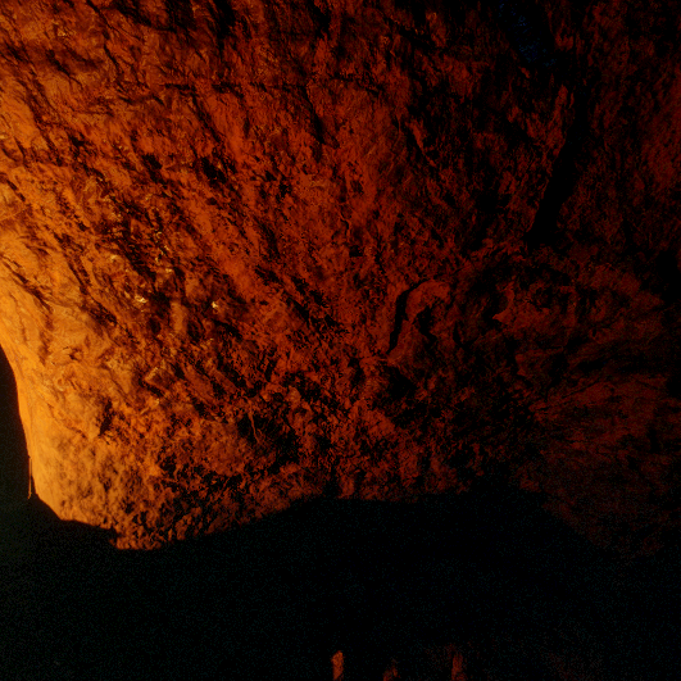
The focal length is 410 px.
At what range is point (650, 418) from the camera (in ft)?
6.16

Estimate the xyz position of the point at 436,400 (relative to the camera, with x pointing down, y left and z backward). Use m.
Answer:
(0.30, -0.47, -2.08)

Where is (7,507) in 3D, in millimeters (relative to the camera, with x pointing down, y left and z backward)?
(1122, 2248, -2637)

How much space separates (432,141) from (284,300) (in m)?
0.84

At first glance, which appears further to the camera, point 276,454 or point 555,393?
point 276,454

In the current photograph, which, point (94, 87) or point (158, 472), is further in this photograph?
point (158, 472)

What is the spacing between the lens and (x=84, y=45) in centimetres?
125

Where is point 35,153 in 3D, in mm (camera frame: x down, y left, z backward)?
(-698, 1140, -1453)

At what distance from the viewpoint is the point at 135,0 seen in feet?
3.81

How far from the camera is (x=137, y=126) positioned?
1.39 metres

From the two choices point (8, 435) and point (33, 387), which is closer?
point (33, 387)

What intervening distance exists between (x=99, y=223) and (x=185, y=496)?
1446mm

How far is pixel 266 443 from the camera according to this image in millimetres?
2178

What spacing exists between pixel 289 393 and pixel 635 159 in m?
1.62

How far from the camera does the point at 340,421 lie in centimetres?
216

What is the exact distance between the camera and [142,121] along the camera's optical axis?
4.54 feet

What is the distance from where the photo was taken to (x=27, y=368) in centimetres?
197

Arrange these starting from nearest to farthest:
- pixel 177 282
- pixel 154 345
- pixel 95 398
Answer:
pixel 177 282
pixel 154 345
pixel 95 398

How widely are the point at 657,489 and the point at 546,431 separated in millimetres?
524

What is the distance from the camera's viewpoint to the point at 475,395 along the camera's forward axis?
6.76ft

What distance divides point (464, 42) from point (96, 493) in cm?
248

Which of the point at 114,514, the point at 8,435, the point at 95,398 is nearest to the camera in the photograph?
the point at 95,398

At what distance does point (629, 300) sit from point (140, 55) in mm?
1902
